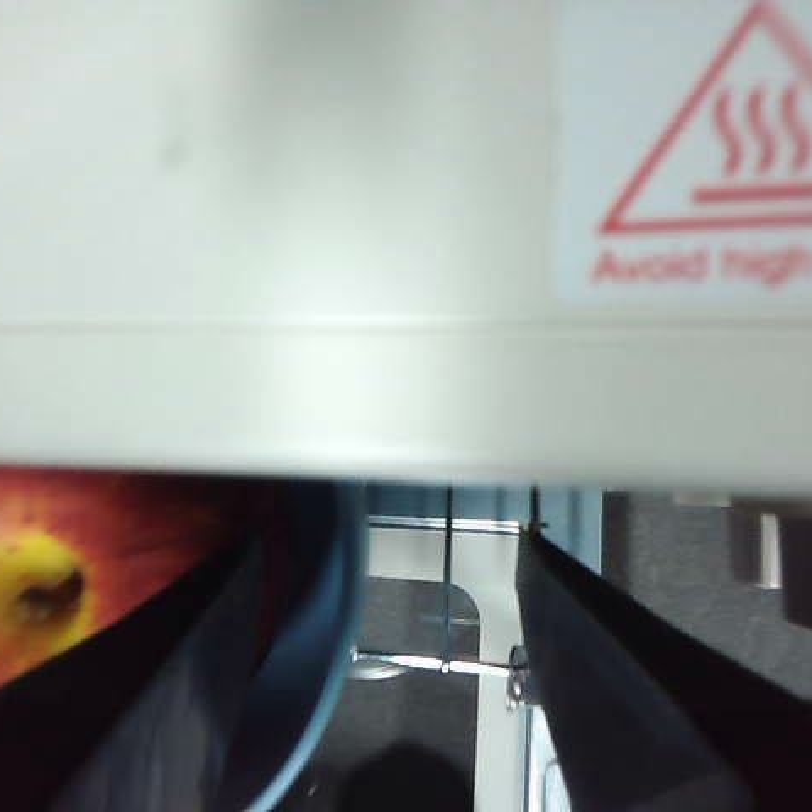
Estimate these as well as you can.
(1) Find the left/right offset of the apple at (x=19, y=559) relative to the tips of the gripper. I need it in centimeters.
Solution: left by 7
